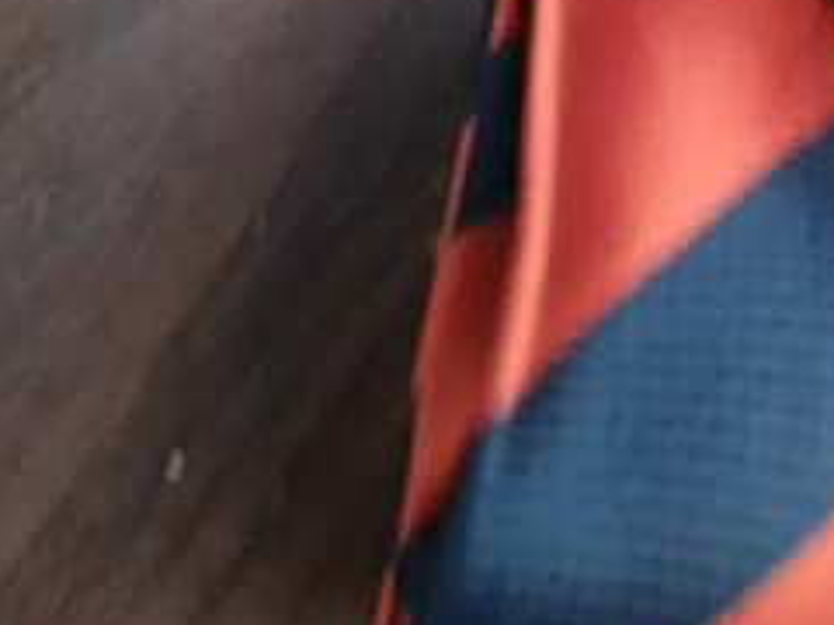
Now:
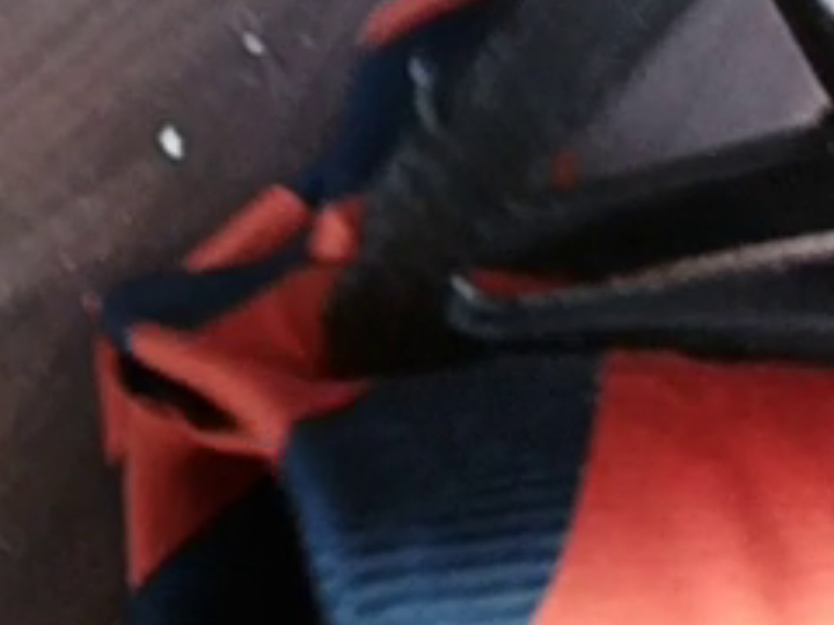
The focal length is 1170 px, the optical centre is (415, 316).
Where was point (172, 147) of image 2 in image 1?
out of view
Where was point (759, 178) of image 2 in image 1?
moved
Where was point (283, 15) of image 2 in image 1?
out of view
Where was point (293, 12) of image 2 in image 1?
out of view
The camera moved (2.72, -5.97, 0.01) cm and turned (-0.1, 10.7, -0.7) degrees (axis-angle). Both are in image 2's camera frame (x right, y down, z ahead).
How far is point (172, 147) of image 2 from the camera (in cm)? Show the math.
In image 1: out of view, so can't triangulate
Depth ≈ 15.9 cm
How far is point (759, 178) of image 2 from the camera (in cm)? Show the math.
In image 1: it moved, so can't triangulate
Depth ≈ 13.5 cm
